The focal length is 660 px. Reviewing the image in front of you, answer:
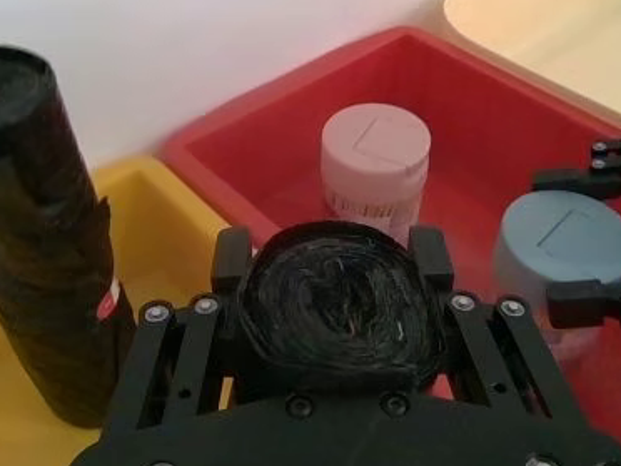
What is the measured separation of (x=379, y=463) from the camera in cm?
11.5

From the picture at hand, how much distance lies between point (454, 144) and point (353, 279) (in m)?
0.26

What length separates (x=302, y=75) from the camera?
0.35m

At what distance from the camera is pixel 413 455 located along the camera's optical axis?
11.6cm

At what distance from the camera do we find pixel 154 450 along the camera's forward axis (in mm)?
118

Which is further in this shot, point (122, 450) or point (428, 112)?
point (428, 112)

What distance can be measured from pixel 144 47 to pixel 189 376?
0.619 feet

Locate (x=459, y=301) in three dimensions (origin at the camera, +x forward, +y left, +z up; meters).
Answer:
(0.152, -0.034, -0.016)

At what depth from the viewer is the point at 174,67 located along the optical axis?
30.1 cm

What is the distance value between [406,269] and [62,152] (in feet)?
0.34

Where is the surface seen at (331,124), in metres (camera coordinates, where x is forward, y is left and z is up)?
(0.299, -0.010, 0.050)

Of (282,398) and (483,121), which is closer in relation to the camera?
(282,398)

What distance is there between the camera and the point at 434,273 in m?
0.16

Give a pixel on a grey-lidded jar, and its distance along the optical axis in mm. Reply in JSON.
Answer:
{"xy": [563, 243], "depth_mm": 249}

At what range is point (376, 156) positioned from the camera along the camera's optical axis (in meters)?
0.28

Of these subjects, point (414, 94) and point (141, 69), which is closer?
point (141, 69)

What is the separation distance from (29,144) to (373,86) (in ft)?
0.81

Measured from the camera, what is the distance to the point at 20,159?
0.569 ft
